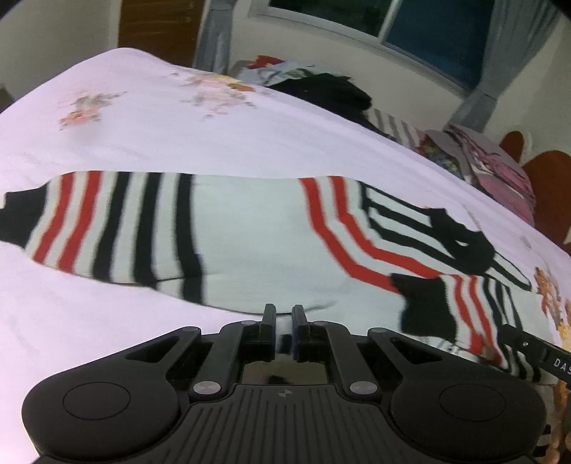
Input: What's the depth of point x=413, y=144 in this frame? Don't use digits.
Output: one thousand three hundred twenty-four millimetres
Input: depth check: point x=310, y=202 vs point x=424, y=114, which is farther
Output: point x=424, y=114
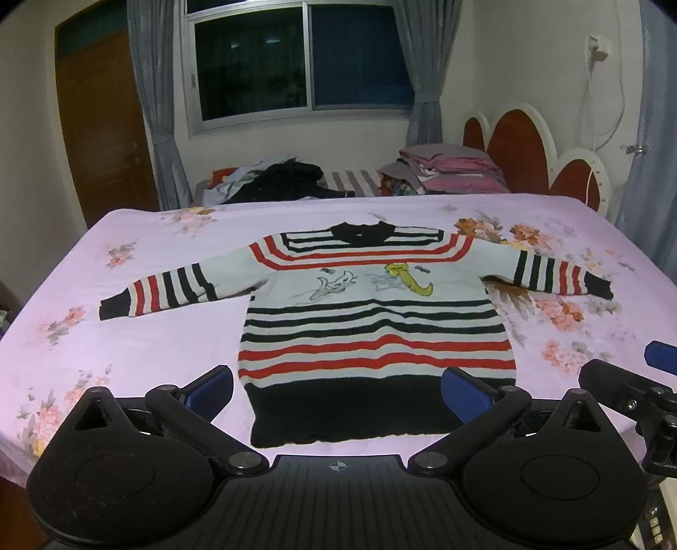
Input: What's the depth of point x=275, y=27 in this frame? Don't use digits.
Output: one thousand five hundred seventy-two millimetres
Input: depth check: point x=158, y=105 vs point x=225, y=224, which is farther
Output: point x=158, y=105
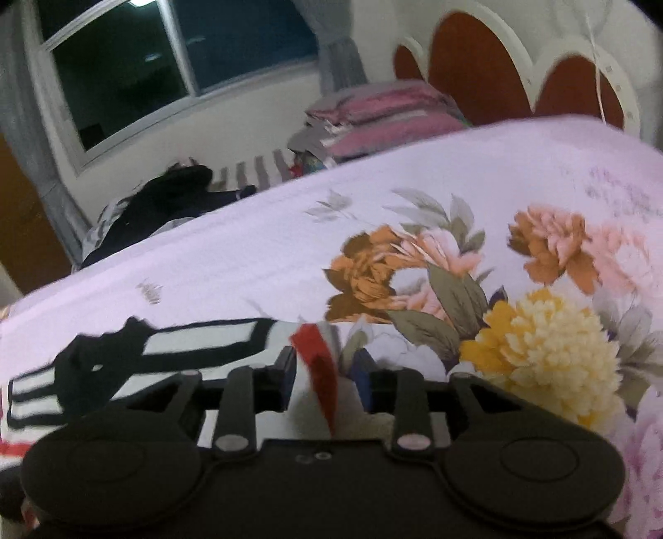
Input: What's the depth of point x=429, y=212 in this frame? Don't use digits.
Output: two hundred eighty-five millimetres
Input: depth check: point x=257, y=292 vs point x=183, y=78, which is farther
Output: point x=183, y=78
